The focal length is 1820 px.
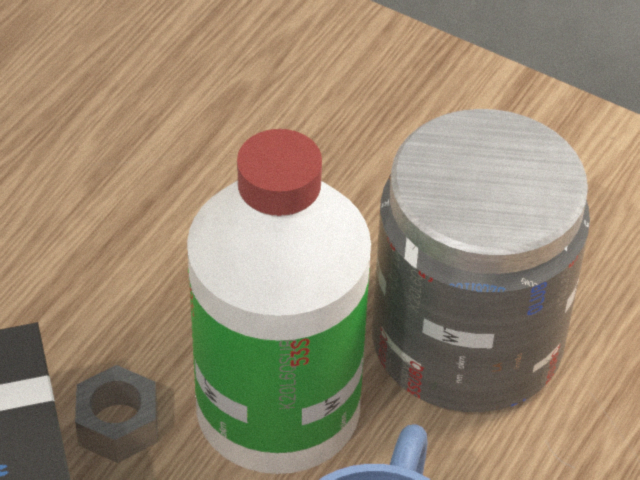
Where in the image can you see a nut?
(109,394)

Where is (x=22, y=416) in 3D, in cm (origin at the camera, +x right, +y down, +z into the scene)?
(-10.8, 6.4, 66.3)

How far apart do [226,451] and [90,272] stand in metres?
0.115

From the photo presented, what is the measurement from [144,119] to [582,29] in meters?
0.268

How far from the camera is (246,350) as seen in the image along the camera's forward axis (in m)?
0.675

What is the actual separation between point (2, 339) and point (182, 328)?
114 millimetres

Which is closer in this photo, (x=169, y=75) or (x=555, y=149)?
(x=555, y=149)

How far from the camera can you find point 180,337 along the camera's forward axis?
778 millimetres

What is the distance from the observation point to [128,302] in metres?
0.790

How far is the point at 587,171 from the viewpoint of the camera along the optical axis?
84.5 cm

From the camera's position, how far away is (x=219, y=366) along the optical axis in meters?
0.693

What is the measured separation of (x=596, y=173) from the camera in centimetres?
84.5

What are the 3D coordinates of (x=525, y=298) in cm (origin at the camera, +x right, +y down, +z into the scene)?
(7.8, 2.2, 69.6)

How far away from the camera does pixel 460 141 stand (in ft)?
2.333

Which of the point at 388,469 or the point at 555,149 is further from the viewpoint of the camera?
the point at 555,149

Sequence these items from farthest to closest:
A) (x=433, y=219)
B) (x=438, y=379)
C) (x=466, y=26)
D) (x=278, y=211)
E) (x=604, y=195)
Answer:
(x=466, y=26), (x=604, y=195), (x=438, y=379), (x=433, y=219), (x=278, y=211)

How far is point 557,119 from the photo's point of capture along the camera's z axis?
86.6 centimetres

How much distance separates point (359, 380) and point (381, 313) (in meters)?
0.033
